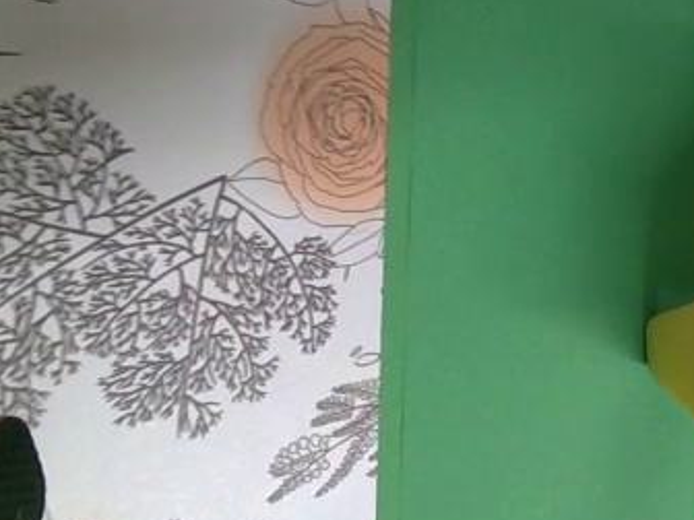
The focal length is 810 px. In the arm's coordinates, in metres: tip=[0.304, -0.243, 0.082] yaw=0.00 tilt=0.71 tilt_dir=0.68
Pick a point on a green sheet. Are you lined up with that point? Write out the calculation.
Green sheet: pixel (562, 60)
Where the gripper would land if lowered straight down: (217, 335)
Error right in the picture ≈ 0.084 m
Error up in the picture ≈ 0.053 m
Picture right, in the arm's axes = (cos(yaw), sin(yaw)) = (cos(0.00), sin(0.00)) = (1.000, 0.000)
Picture up, in the arm's axes = (-sin(yaw), cos(yaw)) = (0.000, 1.000)
Move = error right × picture right + error up × picture up = 0.084 × (1.000, 0.000) + 0.053 × (0.000, 1.000) = (0.084, 0.053) m
New position = tip + move = (0.304, -0.243) + (0.084, 0.053) = (0.388, -0.190) m
Distance to move = √(0.084² + 0.053²) = 0.099 m
Lined up (within 0.02 m)? 0.099 ≥ 0.02, so no
